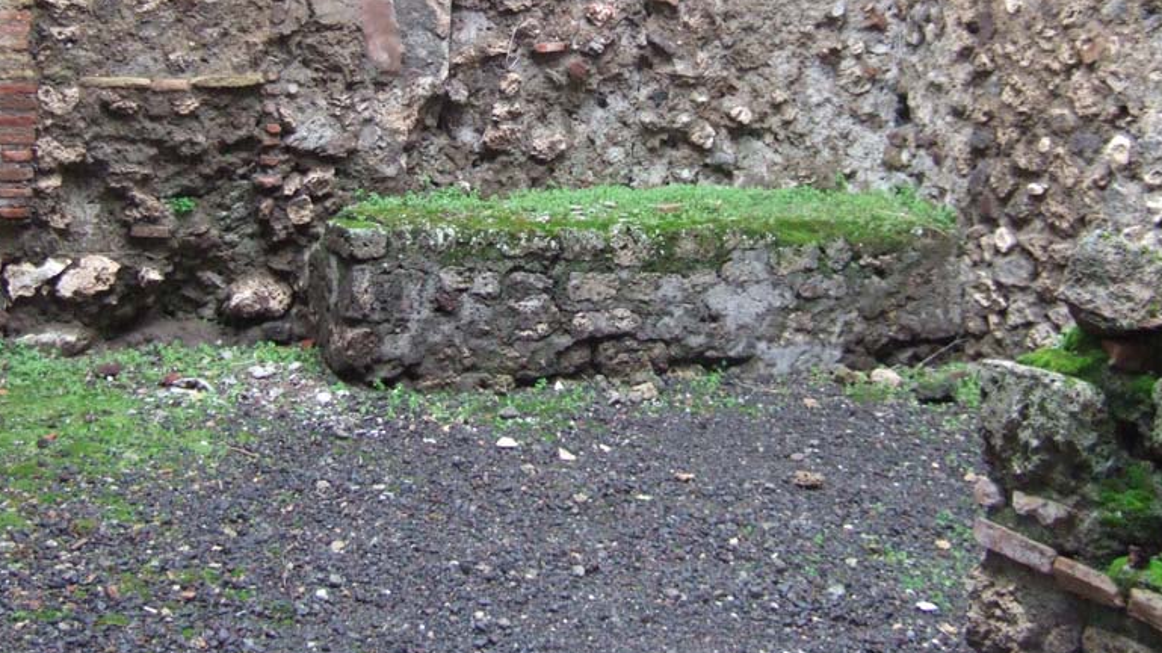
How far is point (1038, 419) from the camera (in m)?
2.400
